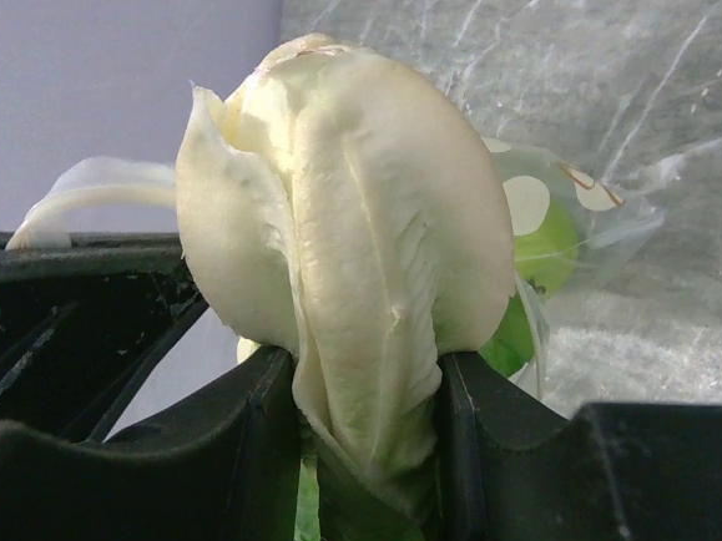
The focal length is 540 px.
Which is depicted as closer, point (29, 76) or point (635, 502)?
point (635, 502)

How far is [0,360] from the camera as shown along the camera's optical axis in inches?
4.34

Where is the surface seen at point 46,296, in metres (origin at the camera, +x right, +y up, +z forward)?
(-0.063, -0.005, 0.113)

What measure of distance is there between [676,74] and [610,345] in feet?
0.506

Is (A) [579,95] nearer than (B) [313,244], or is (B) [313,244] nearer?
(B) [313,244]

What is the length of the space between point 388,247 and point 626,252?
0.820ft

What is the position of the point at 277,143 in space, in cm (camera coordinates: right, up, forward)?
(-1.5, 2.3, 9.9)

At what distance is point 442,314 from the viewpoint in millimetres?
107

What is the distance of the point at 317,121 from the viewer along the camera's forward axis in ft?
0.310

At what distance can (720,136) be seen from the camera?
0.255 meters

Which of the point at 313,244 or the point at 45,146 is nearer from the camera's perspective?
the point at 313,244

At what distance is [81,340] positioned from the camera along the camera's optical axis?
120 millimetres

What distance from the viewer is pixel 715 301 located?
0.871 ft

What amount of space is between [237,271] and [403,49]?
35.0 centimetres

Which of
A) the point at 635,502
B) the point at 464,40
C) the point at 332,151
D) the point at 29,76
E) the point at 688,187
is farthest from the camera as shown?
the point at 29,76

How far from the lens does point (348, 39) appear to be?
17.89 inches

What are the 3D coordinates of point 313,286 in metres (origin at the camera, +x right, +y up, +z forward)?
(-0.008, -0.003, 0.096)

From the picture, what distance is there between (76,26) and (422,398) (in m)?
0.477

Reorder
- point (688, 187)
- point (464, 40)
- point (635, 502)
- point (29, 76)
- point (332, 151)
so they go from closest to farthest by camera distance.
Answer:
point (635, 502) < point (332, 151) < point (688, 187) < point (464, 40) < point (29, 76)

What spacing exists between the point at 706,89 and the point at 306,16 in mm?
355

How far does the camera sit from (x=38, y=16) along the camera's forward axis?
431 mm

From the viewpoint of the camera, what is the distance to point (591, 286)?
31.7cm

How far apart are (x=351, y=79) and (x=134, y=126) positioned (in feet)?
1.540
